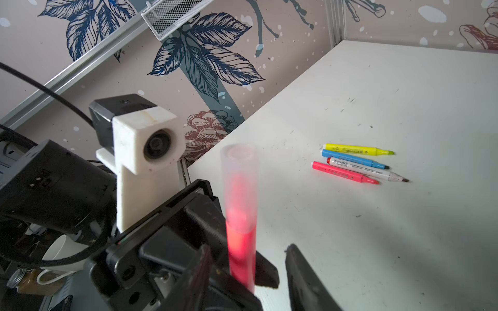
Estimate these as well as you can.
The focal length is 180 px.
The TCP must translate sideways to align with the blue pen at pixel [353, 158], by 21.1 cm to the right.
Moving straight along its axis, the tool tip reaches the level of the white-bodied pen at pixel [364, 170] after 21.1 cm.
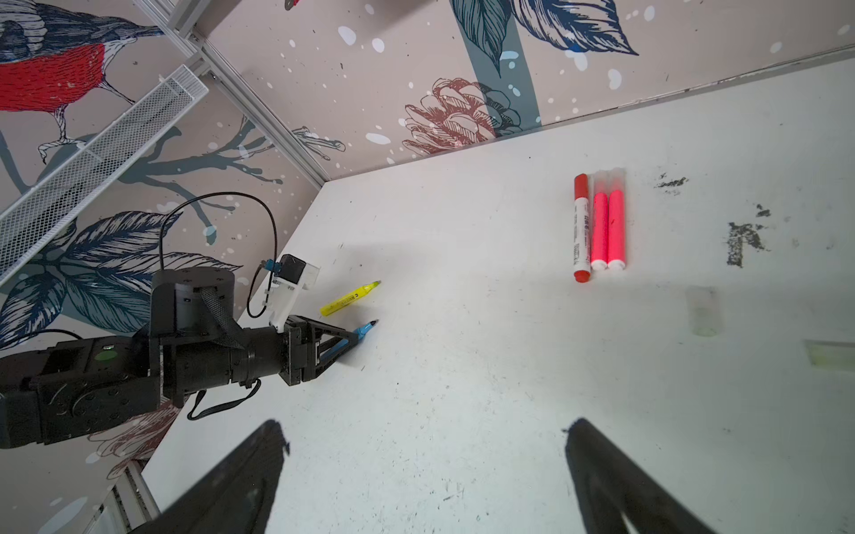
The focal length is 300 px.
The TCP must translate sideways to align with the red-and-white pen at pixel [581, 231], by 18.1 cm to the right.
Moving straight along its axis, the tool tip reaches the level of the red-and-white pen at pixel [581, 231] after 25.7 cm.
